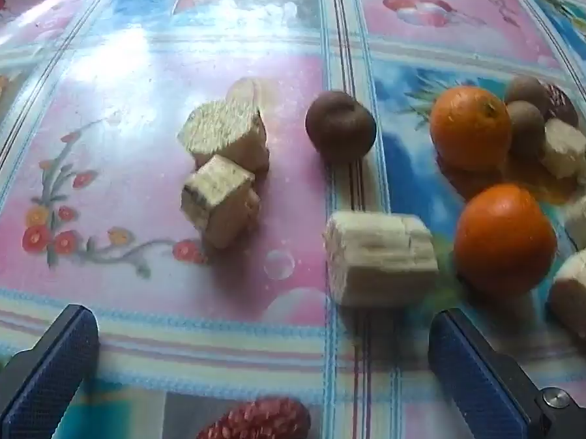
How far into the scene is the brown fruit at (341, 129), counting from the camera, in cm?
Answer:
13.0
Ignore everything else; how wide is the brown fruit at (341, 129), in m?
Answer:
0.025
